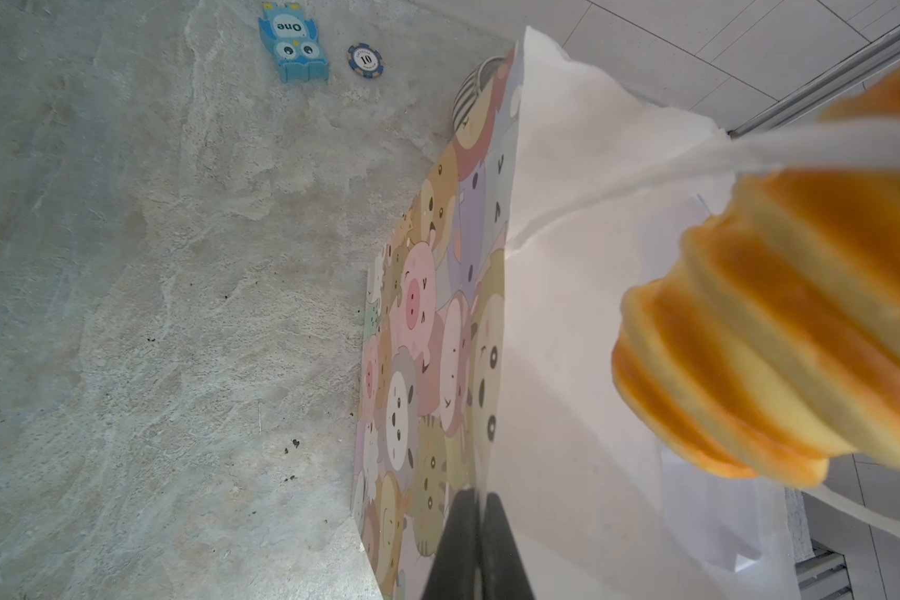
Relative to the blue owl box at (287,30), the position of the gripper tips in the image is lower.
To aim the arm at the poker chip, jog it 11.9 cm to the left and 14.0 cm up.
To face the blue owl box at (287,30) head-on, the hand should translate 18.1 cm to the left and 15.6 cm up.
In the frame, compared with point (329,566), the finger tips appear higher.
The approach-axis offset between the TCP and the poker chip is 40.9 cm.
